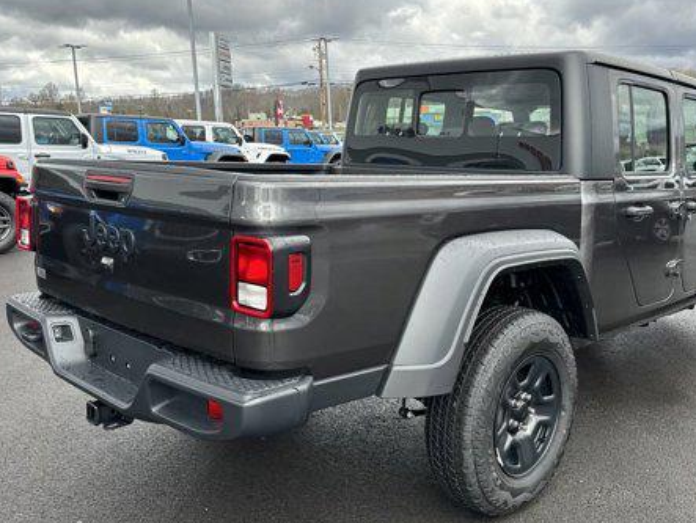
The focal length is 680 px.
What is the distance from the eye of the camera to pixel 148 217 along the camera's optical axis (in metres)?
2.40

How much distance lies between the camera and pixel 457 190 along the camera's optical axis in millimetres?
2472

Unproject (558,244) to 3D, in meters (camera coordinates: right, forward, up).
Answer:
(0.88, 2.76, 0.07)

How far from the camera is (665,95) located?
3.67 meters

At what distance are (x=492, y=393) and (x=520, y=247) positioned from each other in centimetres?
57

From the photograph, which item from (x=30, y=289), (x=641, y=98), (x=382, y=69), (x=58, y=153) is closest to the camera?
(x=641, y=98)

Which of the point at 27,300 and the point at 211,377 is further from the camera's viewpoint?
the point at 27,300

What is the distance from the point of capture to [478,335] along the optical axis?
8.64 ft

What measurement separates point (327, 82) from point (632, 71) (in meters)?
45.7

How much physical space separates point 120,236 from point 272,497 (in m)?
1.28

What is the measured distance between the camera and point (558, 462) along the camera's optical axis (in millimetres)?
2905

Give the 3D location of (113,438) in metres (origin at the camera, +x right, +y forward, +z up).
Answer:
(-1.19, 3.54, -0.91)

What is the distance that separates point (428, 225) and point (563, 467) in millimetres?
1530

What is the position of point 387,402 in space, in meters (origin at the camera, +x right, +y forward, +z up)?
(0.23, 3.94, -0.82)

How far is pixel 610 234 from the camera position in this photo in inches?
124

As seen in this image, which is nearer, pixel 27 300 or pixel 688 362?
pixel 27 300

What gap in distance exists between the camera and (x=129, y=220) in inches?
98.6

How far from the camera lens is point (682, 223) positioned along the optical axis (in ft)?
12.1

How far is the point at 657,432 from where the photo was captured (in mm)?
3477

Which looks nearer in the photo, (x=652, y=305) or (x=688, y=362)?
(x=652, y=305)

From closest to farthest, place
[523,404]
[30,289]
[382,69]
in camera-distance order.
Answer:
1. [523,404]
2. [382,69]
3. [30,289]

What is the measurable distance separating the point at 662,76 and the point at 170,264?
2.88 metres

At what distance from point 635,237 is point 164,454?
256 cm
